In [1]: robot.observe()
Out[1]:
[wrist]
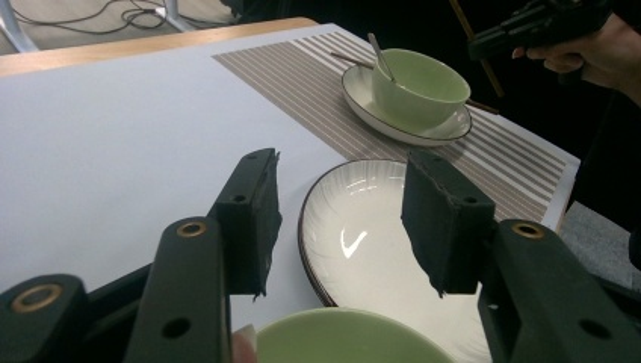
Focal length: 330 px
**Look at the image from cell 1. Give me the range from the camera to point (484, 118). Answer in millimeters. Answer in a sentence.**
Point (484, 118) is at a depth of 516 mm.

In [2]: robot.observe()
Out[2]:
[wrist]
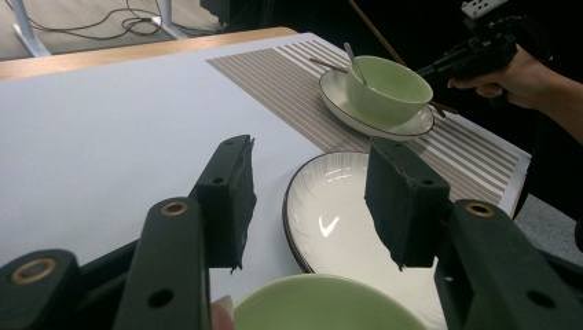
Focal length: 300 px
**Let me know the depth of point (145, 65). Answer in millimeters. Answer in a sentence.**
Point (145, 65) sits 423 mm from the camera.

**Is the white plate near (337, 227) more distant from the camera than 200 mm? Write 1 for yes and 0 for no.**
1

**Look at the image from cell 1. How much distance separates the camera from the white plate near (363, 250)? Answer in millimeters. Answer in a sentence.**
From the look of it, the white plate near (363, 250) is 265 mm from the camera.

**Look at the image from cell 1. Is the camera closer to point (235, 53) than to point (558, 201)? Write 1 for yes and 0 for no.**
0

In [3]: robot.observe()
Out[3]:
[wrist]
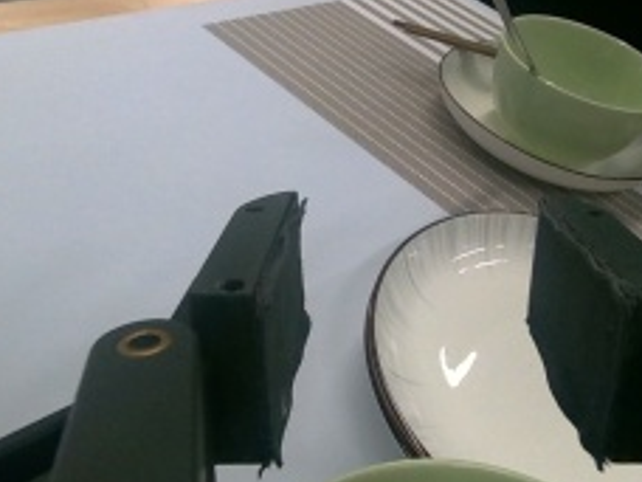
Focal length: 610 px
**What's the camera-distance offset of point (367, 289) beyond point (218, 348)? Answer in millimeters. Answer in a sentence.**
From the viewpoint, point (367, 289) is farther than point (218, 348) by approximately 231 mm.

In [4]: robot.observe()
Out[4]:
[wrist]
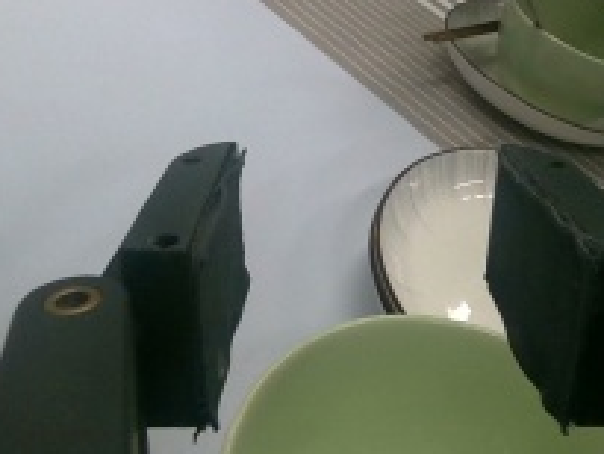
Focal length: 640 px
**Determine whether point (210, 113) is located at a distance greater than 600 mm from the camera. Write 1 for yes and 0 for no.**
0

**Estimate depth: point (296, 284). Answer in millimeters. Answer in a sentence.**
The distance from the camera to point (296, 284) is 299 mm.

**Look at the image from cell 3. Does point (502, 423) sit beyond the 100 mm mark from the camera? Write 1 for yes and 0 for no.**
1

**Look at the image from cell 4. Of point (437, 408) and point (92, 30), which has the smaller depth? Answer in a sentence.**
Weighing point (437, 408) against point (92, 30) for camera distance, the nearer is point (437, 408).

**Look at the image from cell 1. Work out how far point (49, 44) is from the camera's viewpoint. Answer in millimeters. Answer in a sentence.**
Looking through the camera, point (49, 44) is about 1494 mm away.

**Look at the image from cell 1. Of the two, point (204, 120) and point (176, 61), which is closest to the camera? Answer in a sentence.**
Between point (204, 120) and point (176, 61), the one closer to the camera is point (204, 120).

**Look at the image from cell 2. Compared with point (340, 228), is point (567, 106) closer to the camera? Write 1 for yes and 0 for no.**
0

